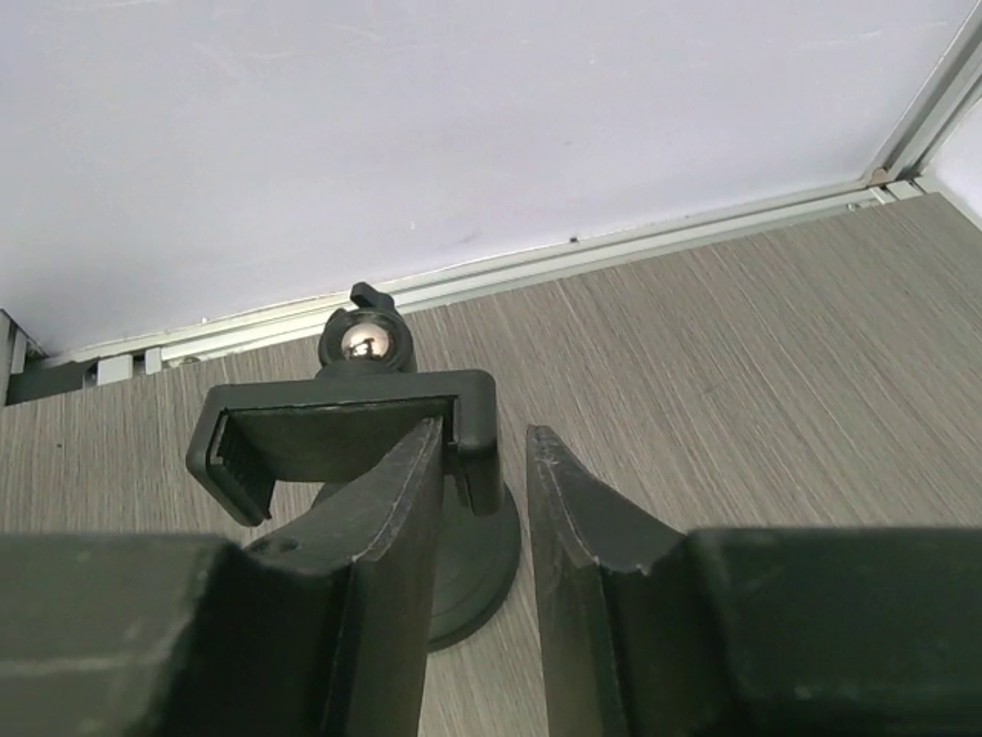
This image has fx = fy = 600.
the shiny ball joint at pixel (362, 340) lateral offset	3 centimeters left
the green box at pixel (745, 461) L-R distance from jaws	Not in view
